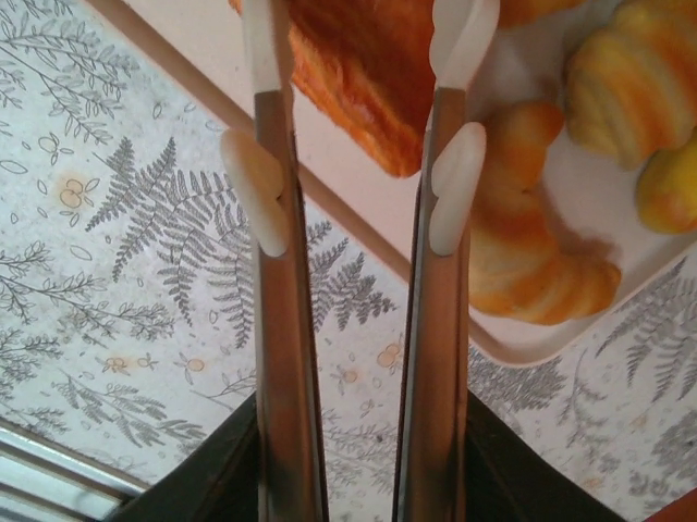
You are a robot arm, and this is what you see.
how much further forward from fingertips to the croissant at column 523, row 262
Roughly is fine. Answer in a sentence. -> Along where the gripper points, the separation between its tips and the croissant at column 523, row 262 is 9 centimetres.
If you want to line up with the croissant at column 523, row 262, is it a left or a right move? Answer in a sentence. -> The lateral correction needed for the croissant at column 523, row 262 is to the right.
